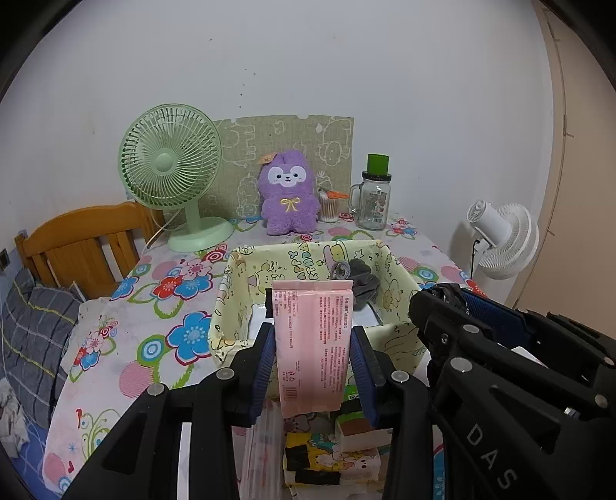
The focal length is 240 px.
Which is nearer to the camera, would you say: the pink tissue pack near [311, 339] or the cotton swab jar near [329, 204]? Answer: pink tissue pack
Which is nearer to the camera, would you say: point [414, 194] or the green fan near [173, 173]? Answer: green fan near [173, 173]
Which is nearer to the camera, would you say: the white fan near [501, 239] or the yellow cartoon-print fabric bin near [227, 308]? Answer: yellow cartoon-print fabric bin
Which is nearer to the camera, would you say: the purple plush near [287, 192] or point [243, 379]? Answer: point [243, 379]
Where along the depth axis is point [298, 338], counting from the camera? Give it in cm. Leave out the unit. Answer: 11.2
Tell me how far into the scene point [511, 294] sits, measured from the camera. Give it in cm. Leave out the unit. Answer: 101.3
